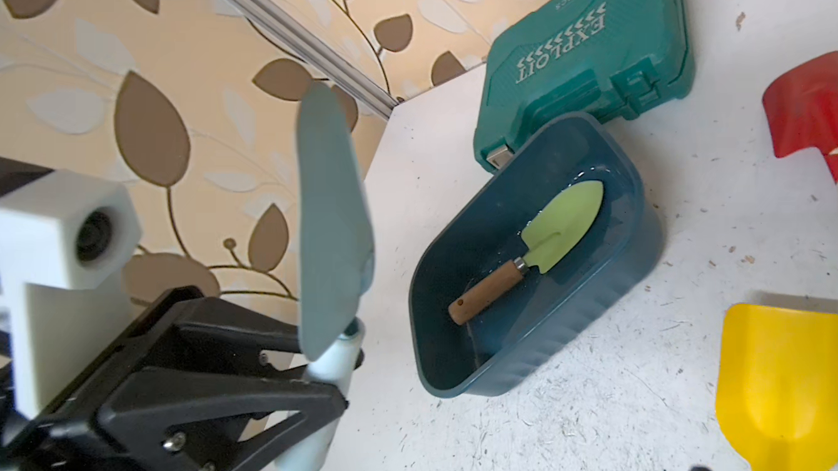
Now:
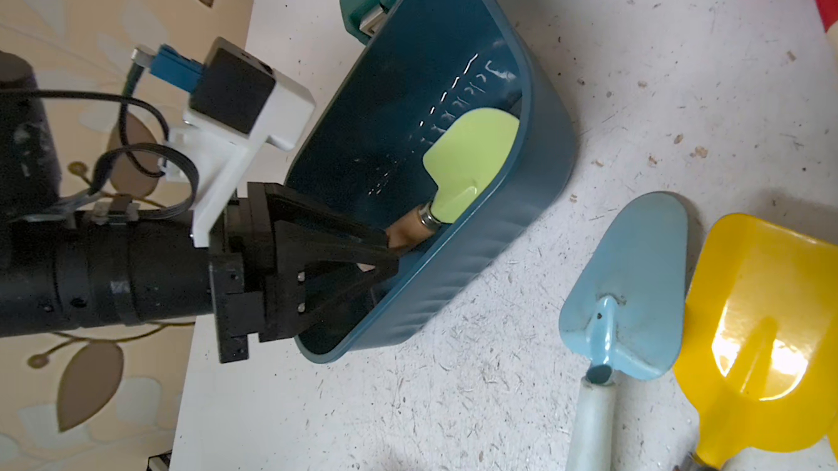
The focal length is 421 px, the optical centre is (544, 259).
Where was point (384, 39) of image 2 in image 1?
[512, 167]
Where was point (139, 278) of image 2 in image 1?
moved
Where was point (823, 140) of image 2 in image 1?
out of view
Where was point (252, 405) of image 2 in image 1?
[330, 458]
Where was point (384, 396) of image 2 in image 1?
[466, 448]
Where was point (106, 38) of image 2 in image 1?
[276, 152]
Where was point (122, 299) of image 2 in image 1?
moved
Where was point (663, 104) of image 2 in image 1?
[719, 225]
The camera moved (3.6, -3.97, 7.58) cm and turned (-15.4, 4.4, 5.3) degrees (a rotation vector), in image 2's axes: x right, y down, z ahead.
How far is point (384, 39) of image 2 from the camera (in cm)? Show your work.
Match in image 1: (512, 167)
Lens distortion: small, but non-square pixels can throw off triangulation
Estimated depth ≈ 28.1 cm
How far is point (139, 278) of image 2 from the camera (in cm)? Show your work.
Match in image 1: it moved, so can't triangulate
Estimated depth ≈ 21.2 cm
